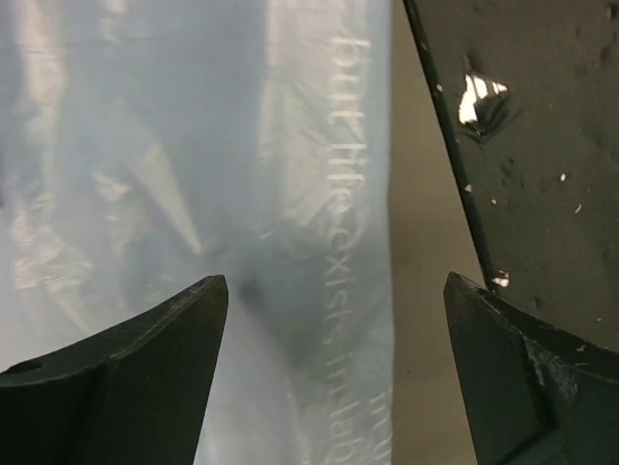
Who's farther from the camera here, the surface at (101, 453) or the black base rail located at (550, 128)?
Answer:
black base rail located at (550, 128)
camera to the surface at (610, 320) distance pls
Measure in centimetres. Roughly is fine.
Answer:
16
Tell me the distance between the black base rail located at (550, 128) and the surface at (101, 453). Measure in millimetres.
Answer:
155
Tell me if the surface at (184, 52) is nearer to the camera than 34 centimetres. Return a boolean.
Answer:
true
